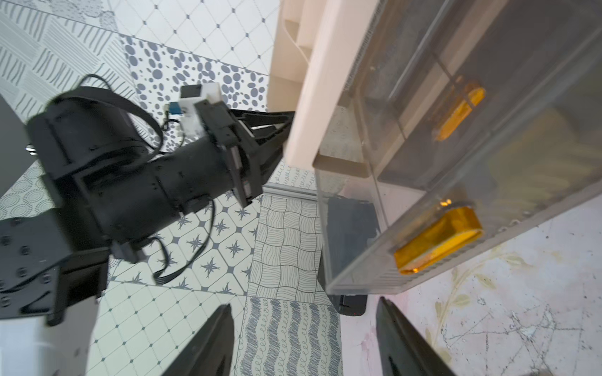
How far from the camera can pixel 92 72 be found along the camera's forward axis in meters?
0.535

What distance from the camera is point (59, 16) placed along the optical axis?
44.7 centimetres

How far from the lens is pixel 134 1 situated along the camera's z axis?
1.391 ft

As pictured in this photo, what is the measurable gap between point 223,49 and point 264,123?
32.5cm

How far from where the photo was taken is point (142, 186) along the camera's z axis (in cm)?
19.7

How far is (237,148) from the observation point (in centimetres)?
20.7

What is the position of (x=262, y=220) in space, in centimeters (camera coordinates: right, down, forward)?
(-12.7, 9.7, 78.9)

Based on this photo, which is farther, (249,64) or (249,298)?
(249,298)

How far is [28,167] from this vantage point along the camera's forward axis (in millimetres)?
683

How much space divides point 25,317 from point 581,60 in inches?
11.42

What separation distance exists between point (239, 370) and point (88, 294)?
492 millimetres

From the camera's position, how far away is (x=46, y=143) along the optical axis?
7.34 inches

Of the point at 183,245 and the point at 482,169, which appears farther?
the point at 183,245

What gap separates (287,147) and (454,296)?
29.0cm

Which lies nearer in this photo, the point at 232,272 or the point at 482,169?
the point at 482,169

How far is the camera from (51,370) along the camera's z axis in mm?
169

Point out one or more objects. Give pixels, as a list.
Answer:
- smoky grey bottom drawer [518, 192]

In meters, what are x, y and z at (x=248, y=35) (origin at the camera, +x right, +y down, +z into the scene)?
(-0.104, -0.280, 0.464)
